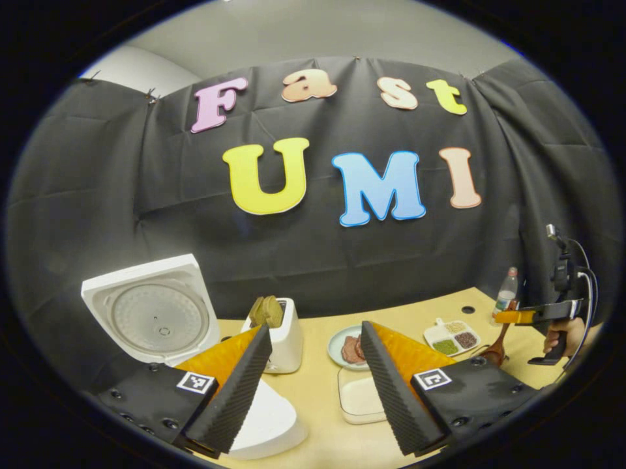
* **nearest to cam (the spot at pixel column 362, row 159|the white toaster at column 278, row 335):** the white toaster at column 278, row 335
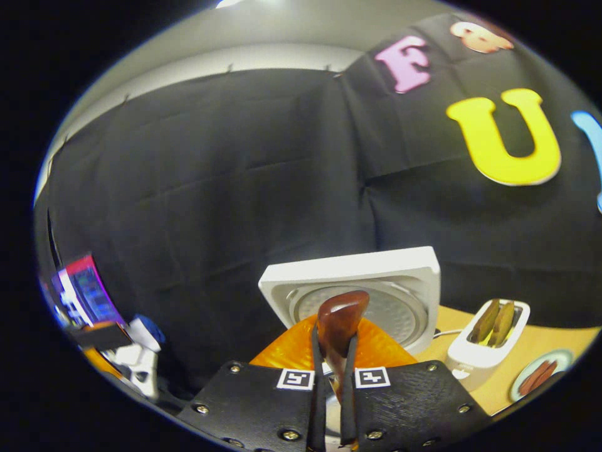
* **nearest to cam (the cooker lid at column 406, row 265|the spot at pixel column 254, row 306):** the cooker lid at column 406, row 265
